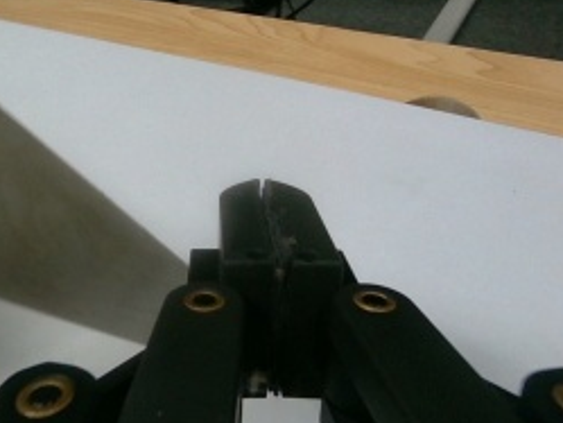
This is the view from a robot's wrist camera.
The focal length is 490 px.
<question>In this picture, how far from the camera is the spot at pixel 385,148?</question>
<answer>It's roughly 0.280 m from the lens.</answer>
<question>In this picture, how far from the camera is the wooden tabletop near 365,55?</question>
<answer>It's roughly 0.372 m from the lens.</answer>
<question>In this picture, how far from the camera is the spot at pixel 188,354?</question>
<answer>It's roughly 0.060 m from the lens.</answer>
